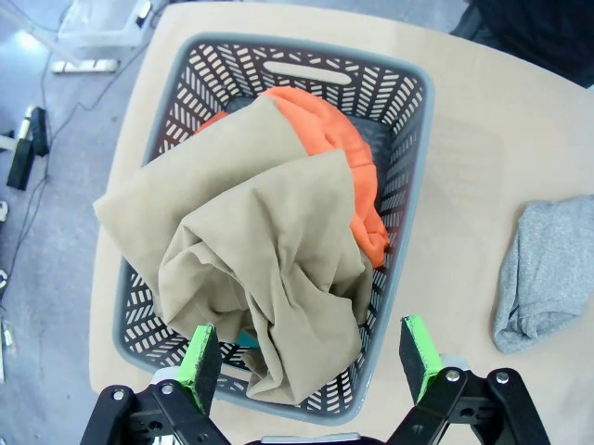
Input: How far back from the lens is the surface at (138, 193)? A rough figure will do.
Output: around 219 millimetres
Input: Looking at this photo, is the surface at (345, 44) farther from the camera than the surface at (64, 58)? (Y/N)
Output: N
Input: distance the surface at (345, 44) and the surface at (256, 156)
A rough figure will do.
Output: around 250 millimetres
Input: Depth reading at the surface at (469, 279)? A rough figure will do.
Output: around 352 millimetres
